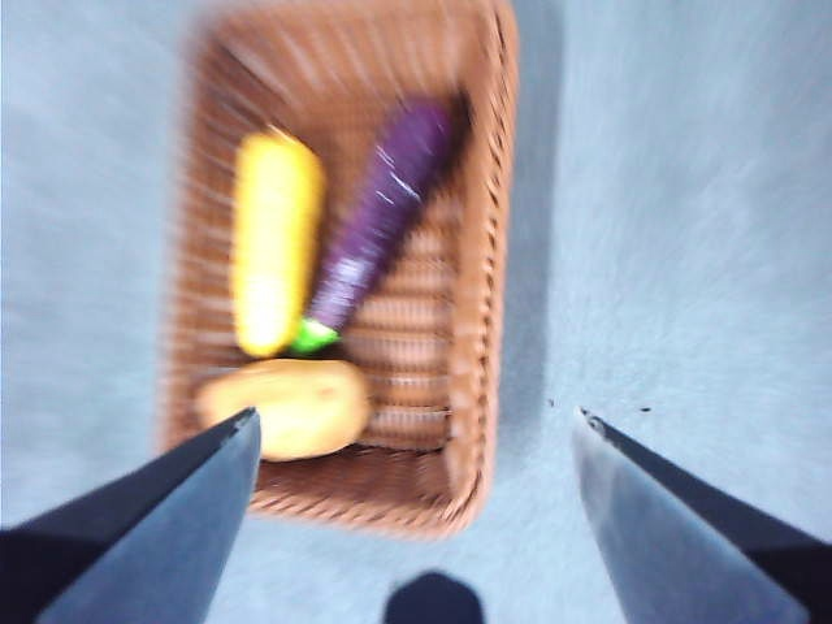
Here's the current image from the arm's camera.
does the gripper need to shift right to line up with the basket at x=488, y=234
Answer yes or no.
Yes
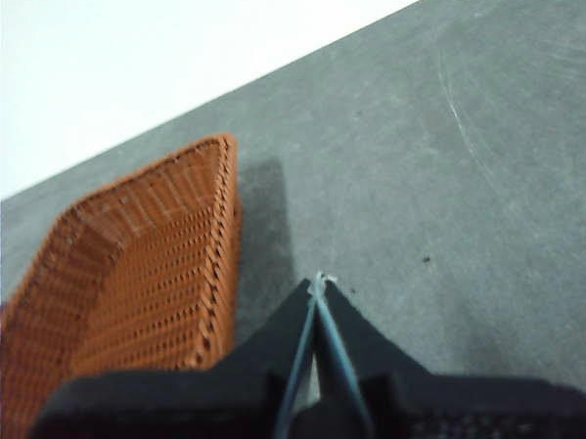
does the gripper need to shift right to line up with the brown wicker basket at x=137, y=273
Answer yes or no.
No
